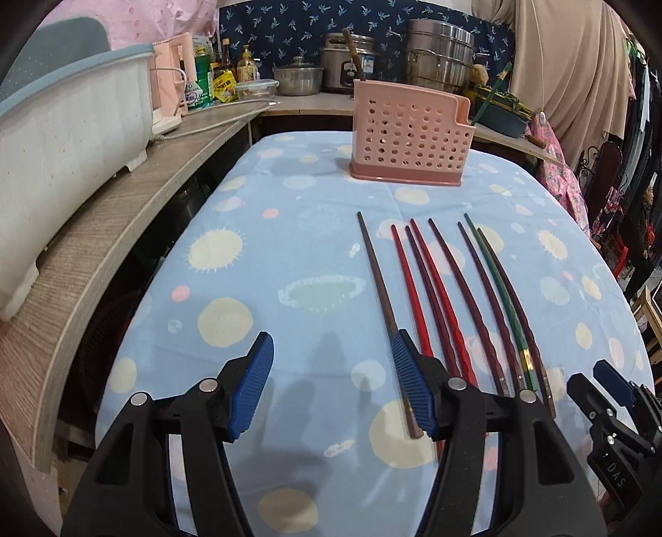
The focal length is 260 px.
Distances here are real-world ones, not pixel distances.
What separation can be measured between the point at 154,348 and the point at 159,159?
279 millimetres

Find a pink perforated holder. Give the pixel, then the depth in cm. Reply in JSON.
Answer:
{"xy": [410, 136], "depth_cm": 30.8}

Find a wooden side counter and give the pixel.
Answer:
(104, 231)

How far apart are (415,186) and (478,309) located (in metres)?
0.213

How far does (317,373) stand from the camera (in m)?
0.165

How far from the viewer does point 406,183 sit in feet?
1.147

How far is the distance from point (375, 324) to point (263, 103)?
0.613 meters

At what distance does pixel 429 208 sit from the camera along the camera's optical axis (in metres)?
0.307

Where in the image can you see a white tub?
(62, 136)

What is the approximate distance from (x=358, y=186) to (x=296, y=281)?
182mm

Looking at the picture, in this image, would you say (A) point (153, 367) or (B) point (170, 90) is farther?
(B) point (170, 90)

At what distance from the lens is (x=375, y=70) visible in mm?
747

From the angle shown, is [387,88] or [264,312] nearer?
[264,312]

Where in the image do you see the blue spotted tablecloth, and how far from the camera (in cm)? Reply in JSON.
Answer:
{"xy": [257, 264], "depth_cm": 23.4}

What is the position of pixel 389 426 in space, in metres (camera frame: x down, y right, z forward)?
(0.103, 0.037, 0.139)

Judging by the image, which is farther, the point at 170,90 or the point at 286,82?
the point at 286,82

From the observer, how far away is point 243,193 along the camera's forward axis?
32.3cm

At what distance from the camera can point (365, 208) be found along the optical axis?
301 millimetres

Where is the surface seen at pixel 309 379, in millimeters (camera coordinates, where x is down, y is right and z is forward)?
(77, -15, 162)

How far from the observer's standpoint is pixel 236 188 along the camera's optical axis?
13.13 inches

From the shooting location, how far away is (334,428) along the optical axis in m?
0.138
